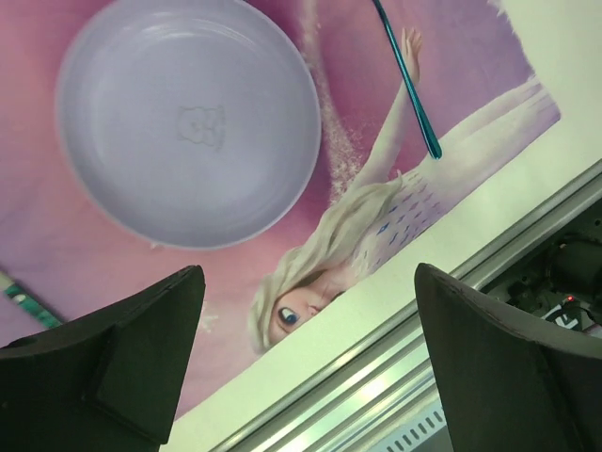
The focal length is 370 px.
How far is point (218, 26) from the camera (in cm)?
29.7
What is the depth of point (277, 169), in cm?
32.6
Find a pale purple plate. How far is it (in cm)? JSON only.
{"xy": [189, 110], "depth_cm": 30.5}
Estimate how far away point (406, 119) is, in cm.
34.2
